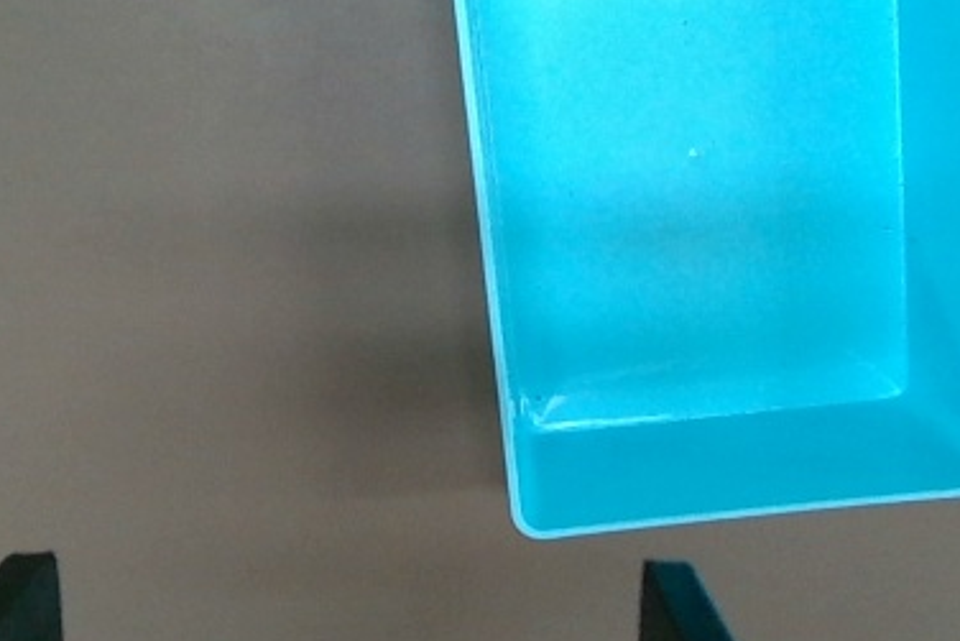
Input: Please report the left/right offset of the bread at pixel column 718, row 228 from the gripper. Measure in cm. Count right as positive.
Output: not in this picture
